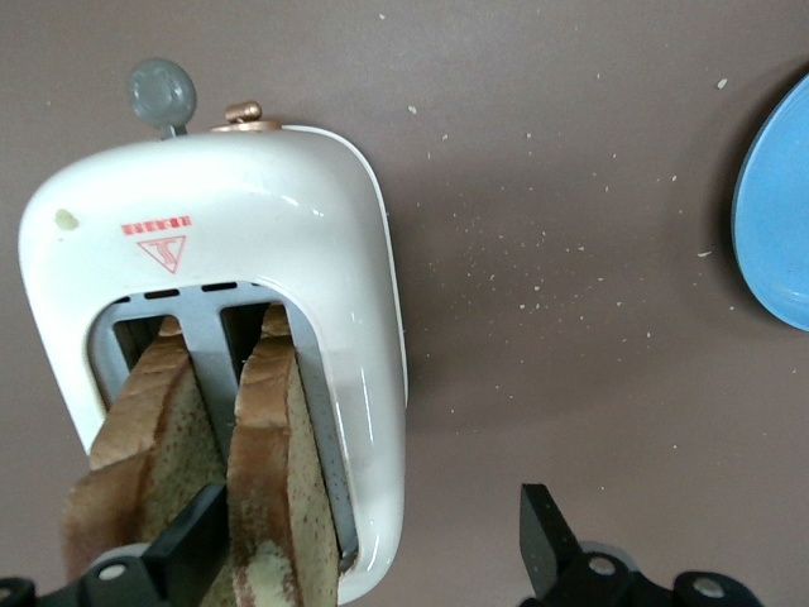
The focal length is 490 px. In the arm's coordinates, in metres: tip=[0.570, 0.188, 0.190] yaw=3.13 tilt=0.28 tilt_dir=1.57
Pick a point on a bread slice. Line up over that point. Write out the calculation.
Bread slice: at (282, 527)
Spot straight below the gripper: (383, 420)
Offset right in the picture: about -0.026 m
Offset up in the picture: about 0.007 m (measured in the arm's xy plane; from this camera angle, the point appears below the landing spot)
Picture right, in the arm's axes = (cos(yaw), sin(yaw)) = (cos(3.13), sin(3.13)) = (-1.000, 0.012)
Picture up, in the arm's axes = (-sin(yaw), cos(yaw)) = (-0.012, -1.000)
Move = offset right * picture right + offset up * picture up = -0.026 * (-1.000, 0.012) + 0.007 * (-0.012, -1.000) = (0.026, -0.007) m
Target = tip + move = (0.570, 0.188) + (0.026, -0.007) = (0.596, 0.181) m
Distance to move = sqrt(0.026^2 + (-0.007)^2) = 0.027 m
Lined up to begin with (within 0.02 m)? 0.027 >= 0.02, so no
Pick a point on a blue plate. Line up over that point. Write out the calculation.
Blue plate: at (771, 205)
Spot straight below the gripper: (383, 420)
Offset right in the picture: about 0.256 m
Offset up in the picture: about 0.061 m
Picture right, in the arm's axes = (cos(yaw), sin(yaw)) = (cos(3.13), sin(3.13)) = (-1.000, 0.012)
Picture up, in the arm's axes = (-sin(yaw), cos(yaw)) = (-0.012, -1.000)
Move = offset right * picture right + offset up * picture up = 0.256 * (-1.000, 0.012) + 0.061 * (-0.012, -1.000) = (-0.257, -0.058) m
Target = tip + move = (0.570, 0.188) + (-0.257, -0.058) = (0.313, 0.130) m
Distance to move = sqrt((-0.257)^2 + (-0.058)^2) = 0.263 m
Lined up to begin with (within 0.02 m)? 0.263 >= 0.02, so no
